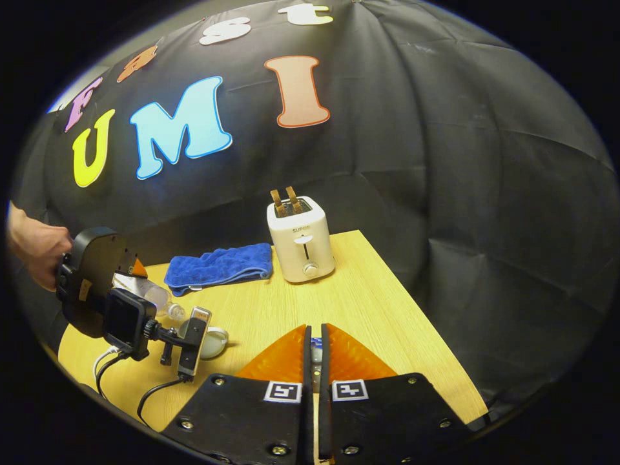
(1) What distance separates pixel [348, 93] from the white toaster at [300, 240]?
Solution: I get 21 in.
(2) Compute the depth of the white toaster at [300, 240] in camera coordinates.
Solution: Maybe 16 in.
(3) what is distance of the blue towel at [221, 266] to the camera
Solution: Estimated at 21 in.
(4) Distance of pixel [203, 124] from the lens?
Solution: Looks like 19 in.
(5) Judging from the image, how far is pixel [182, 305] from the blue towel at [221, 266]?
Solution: My estimate is 7 in.
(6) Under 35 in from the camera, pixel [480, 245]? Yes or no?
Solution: yes
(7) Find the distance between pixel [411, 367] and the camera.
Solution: Pixel [411, 367] sits about 8 in away.
